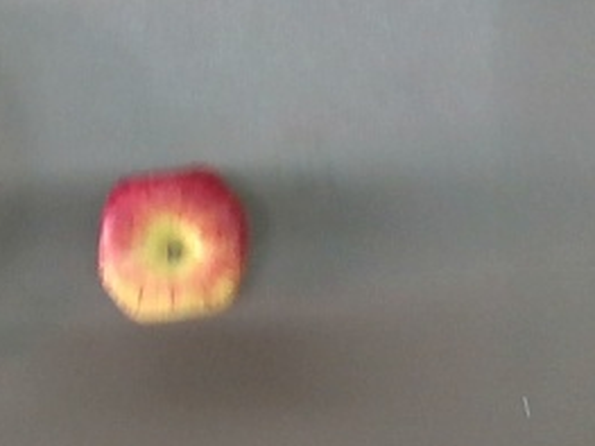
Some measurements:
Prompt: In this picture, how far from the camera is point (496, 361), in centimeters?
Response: Approx. 45 cm

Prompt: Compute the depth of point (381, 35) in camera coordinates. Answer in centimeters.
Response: Approx. 42 cm

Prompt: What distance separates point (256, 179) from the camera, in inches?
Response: Approx. 17 in

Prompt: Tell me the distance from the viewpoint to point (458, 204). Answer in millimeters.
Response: Approx. 437 mm

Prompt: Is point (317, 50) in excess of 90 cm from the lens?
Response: Nope

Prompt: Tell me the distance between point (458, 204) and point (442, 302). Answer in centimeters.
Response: Approx. 5 cm

